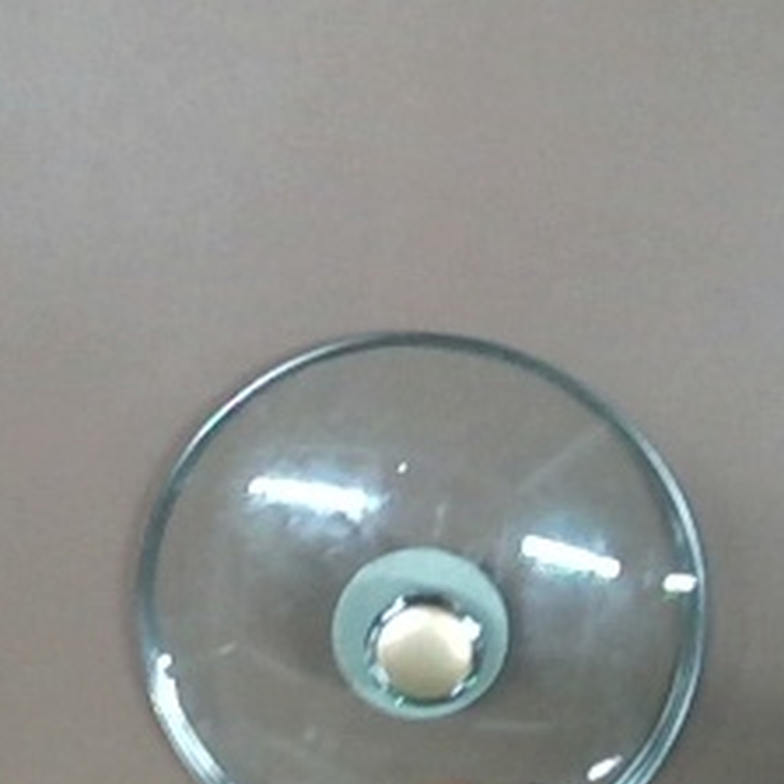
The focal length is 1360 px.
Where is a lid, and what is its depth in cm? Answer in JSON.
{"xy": [421, 575], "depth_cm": 54.7}
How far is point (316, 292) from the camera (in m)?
0.583
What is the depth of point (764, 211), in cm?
56.4
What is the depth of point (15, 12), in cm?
58.7
